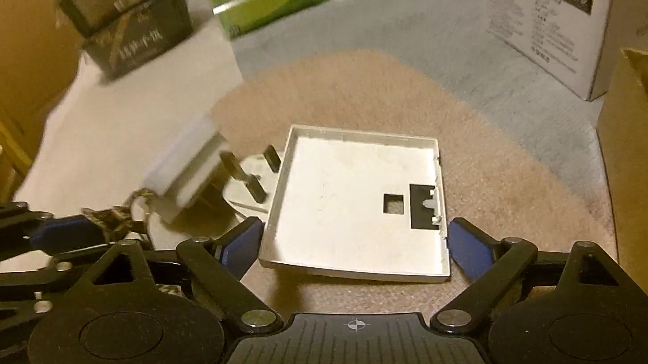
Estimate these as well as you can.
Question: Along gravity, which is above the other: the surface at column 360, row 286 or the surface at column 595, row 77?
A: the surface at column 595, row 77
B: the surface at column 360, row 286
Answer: A

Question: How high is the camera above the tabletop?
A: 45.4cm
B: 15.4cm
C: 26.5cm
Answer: B

